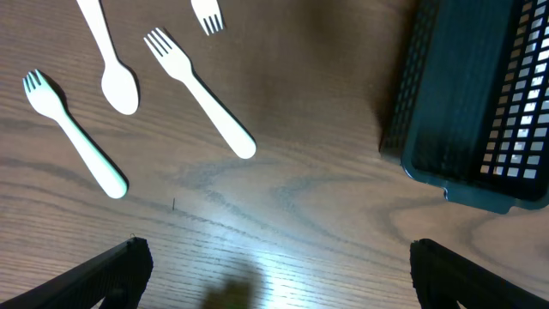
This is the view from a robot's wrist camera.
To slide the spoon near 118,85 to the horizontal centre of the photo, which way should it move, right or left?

Right

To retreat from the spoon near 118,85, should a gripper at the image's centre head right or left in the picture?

Right

